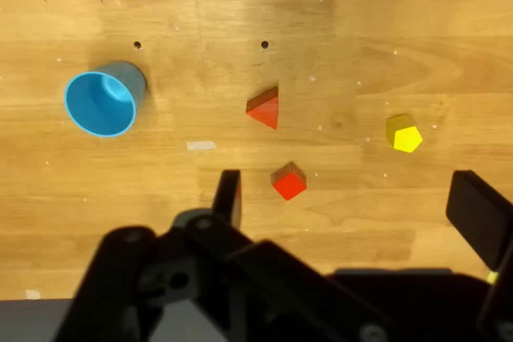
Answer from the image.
Can you tell how far the red squarish block at 288,179 is from the camera? No need to be exact.
0.58 metres.
I'm curious how wide the red squarish block at 288,179 is. No need to be exact.
0.05 metres.
I'm about to grab the yellow block at 403,134. How wide is it? No need to be exact.
0.04 metres.
